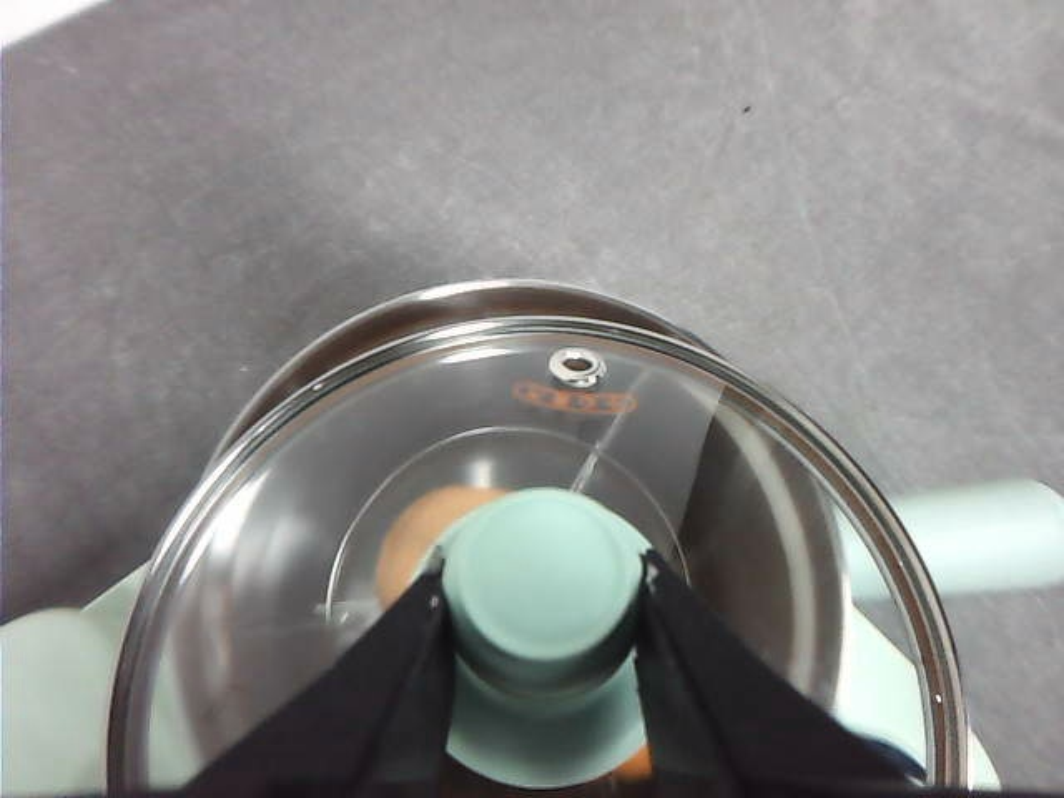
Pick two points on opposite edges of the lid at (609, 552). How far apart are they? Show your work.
Physical span ≈ 15.5 cm
Opposite edges: (157, 552), (911, 552)
Span in pixels = 911 − 157 = 754 px
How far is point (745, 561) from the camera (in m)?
0.174
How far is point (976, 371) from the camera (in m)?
0.371
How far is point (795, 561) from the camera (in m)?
0.166
